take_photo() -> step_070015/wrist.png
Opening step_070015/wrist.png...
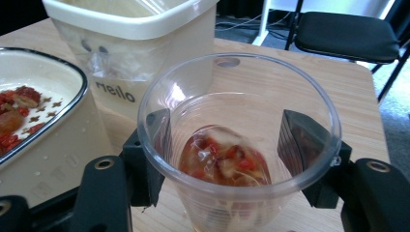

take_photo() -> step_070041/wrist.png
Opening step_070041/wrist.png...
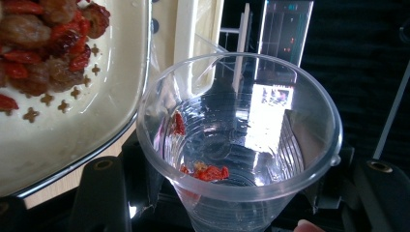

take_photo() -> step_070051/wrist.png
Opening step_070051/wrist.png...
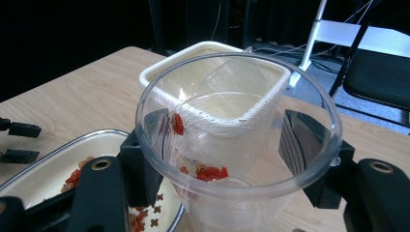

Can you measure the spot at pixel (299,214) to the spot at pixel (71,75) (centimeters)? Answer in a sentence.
I'd say 61.8 cm.
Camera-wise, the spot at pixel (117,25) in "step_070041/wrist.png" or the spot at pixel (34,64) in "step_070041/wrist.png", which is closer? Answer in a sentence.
The spot at pixel (34,64) in "step_070041/wrist.png" is closest.
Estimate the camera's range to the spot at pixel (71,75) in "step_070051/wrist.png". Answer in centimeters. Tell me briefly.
About 56.7 cm from the camera.
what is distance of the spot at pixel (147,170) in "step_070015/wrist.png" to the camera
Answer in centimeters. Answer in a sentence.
I'd estimate 7.4 cm.
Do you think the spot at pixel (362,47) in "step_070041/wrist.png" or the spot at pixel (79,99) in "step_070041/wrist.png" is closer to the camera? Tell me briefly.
The spot at pixel (79,99) in "step_070041/wrist.png".
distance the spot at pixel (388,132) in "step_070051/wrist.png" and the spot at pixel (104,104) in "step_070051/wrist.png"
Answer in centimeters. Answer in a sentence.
They're about 57.0 cm apart.
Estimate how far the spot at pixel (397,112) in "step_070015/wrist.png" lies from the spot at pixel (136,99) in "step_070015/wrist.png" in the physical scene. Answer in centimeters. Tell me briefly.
Approximately 140.3 cm.
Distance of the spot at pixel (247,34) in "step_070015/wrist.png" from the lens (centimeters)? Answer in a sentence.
I'd say 182.1 cm.
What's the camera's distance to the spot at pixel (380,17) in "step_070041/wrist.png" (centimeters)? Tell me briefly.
Around 185.2 cm.
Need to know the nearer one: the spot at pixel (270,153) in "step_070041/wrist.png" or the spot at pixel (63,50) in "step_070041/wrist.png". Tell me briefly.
Looks like the spot at pixel (63,50) in "step_070041/wrist.png".
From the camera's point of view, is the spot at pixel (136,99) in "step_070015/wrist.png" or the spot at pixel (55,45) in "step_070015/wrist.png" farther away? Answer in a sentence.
The spot at pixel (55,45) in "step_070015/wrist.png" is further.
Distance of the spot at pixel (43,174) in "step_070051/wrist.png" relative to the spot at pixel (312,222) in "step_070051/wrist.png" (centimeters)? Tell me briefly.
Roughly 30.8 cm in a straight line.
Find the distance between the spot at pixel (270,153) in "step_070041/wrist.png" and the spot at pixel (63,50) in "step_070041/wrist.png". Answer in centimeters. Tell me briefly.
About 12.4 cm.
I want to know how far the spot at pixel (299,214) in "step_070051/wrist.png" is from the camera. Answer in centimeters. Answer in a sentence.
It's roughly 27.5 cm from the lens.
